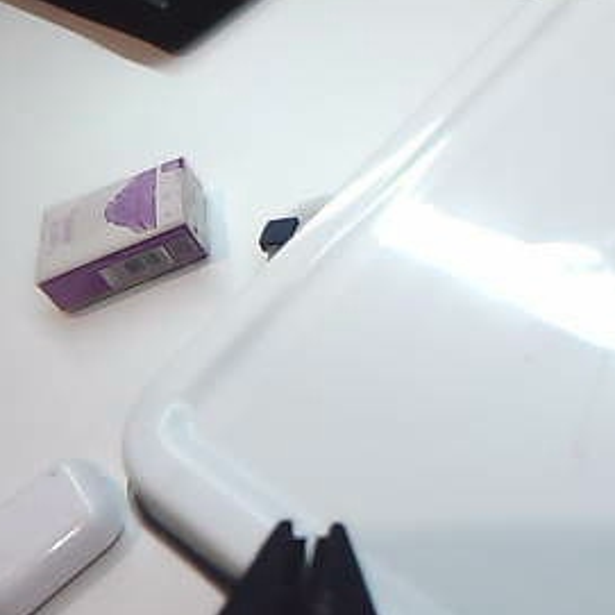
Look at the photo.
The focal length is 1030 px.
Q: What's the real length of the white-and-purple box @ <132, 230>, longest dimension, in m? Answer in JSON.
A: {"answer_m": 0.081}
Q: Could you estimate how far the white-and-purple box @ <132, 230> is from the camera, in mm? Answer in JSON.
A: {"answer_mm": 468}
